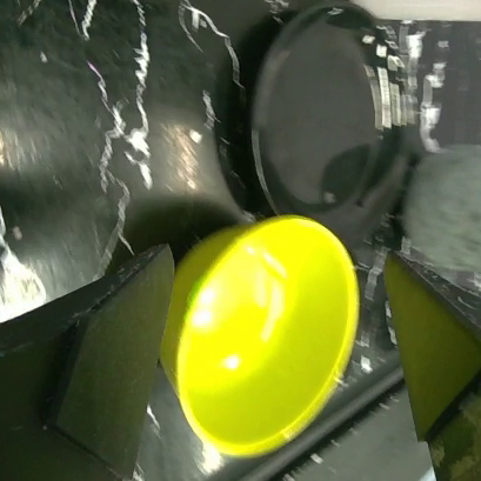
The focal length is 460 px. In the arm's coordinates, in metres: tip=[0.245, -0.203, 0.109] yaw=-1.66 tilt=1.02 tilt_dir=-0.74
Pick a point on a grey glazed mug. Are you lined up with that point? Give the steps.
Grey glazed mug: pixel (475, 205)
Where the gripper would land, going straight down: (140, 224)
Gap right in the picture ≈ 0.203 m
Gap up in the picture ≈ 0.001 m
Picture right, in the arm's axes = (cos(yaw), sin(yaw)) = (cos(-1.66), sin(-1.66)) = (-0.089, -0.996)
Picture up, in the arm's axes = (-sin(yaw), cos(yaw)) = (0.996, -0.089)
Move = gap right × picture right + gap up × picture up = 0.203 × (-0.089, -0.996) + 0.001 × (0.996, -0.089) = (-0.017, -0.202) m
Target = tip + move = (0.245, -0.203) + (-0.017, -0.202) = (0.228, -0.405) m
Distance to move = √((-0.017)² + (-0.202)²) = 0.203 m
Lined up (within 0.02 m)? 0.203 ≥ 0.02, so no
